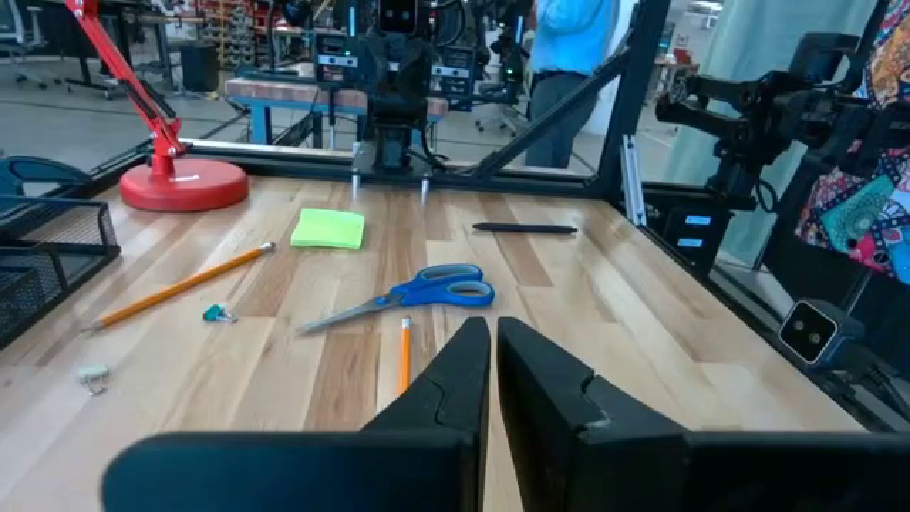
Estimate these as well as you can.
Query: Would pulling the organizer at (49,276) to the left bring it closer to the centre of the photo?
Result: No.
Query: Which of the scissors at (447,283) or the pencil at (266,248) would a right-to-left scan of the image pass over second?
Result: The pencil.
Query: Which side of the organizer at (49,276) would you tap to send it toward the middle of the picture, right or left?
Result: Left.
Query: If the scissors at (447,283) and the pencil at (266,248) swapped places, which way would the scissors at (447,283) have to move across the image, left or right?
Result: Left.
